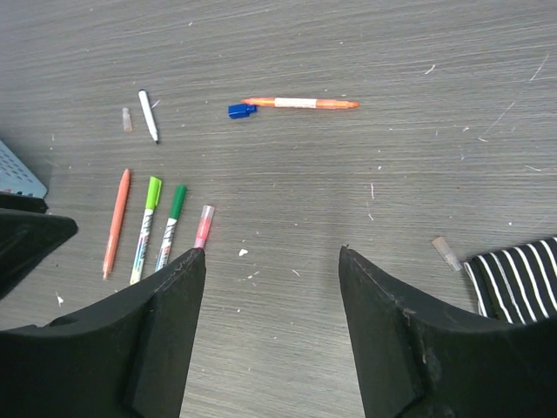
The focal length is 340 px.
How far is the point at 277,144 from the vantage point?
0.39 meters

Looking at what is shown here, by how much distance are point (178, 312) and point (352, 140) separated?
0.960ft

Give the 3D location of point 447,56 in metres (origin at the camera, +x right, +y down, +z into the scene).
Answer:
(0.174, -0.157, 0.339)

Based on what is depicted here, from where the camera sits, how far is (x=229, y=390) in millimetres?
360

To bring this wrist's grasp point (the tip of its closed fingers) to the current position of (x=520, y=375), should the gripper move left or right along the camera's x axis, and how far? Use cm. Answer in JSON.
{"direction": "right", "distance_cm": 3.5}

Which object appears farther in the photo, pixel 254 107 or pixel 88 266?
pixel 88 266

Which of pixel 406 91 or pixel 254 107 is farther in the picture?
pixel 254 107

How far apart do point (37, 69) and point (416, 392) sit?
699 mm

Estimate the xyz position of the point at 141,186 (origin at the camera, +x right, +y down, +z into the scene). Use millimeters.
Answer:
(-173, -34, 444)

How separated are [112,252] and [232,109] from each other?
0.774 ft

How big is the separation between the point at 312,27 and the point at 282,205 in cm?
21.2

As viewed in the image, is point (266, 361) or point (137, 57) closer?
point (266, 361)

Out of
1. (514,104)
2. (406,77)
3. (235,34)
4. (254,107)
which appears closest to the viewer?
(514,104)

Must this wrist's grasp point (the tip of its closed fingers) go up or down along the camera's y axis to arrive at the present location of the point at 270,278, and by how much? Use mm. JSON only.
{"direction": "down", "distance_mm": 52}

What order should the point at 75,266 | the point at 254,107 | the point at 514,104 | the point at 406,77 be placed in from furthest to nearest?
the point at 75,266
the point at 254,107
the point at 406,77
the point at 514,104

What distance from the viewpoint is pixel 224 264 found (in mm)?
386

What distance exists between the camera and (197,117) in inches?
17.00

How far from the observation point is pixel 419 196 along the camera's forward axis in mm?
328

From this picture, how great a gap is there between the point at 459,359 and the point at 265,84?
0.40 meters

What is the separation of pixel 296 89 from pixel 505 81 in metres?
0.21

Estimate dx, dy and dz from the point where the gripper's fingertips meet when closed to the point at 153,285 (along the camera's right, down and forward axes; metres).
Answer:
(-0.033, 0.004, -0.049)

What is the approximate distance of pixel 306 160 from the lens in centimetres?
37.3

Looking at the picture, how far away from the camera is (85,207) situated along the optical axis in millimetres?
472

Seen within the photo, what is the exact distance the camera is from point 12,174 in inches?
17.98

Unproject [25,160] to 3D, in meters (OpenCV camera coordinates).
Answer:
(-0.389, -0.082, 0.530)

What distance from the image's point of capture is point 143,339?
84 millimetres

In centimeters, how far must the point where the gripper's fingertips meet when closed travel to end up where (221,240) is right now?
25.0
